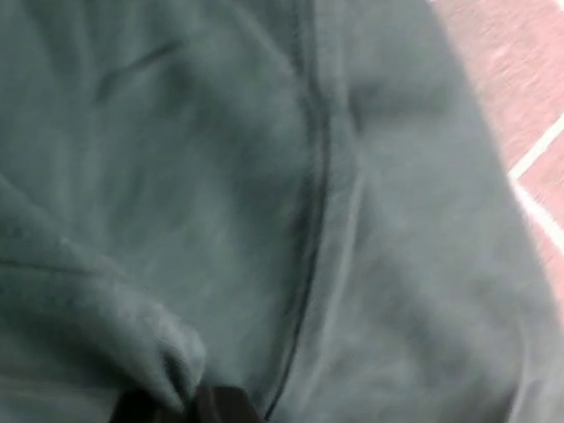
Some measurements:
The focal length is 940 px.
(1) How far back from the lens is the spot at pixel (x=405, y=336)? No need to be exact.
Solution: 23cm or so.
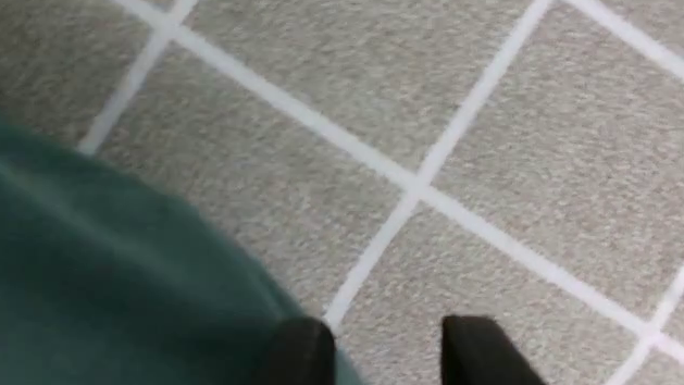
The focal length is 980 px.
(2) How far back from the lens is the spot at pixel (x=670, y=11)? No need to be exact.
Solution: 16cm or so.
